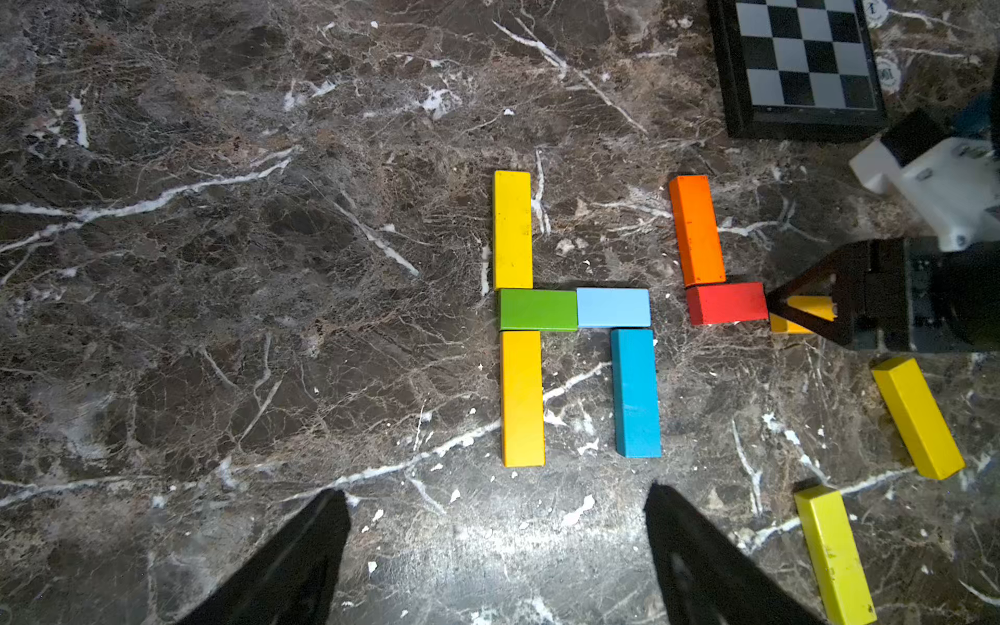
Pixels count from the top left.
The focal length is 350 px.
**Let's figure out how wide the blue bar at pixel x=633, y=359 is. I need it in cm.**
about 3.3 centimetres

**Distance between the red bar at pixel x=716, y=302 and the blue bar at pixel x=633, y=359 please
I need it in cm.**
about 8.7 centimetres

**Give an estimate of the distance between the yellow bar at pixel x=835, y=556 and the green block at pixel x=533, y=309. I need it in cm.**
about 29.2 centimetres

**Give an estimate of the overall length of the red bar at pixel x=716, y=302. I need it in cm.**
about 6.5 centimetres

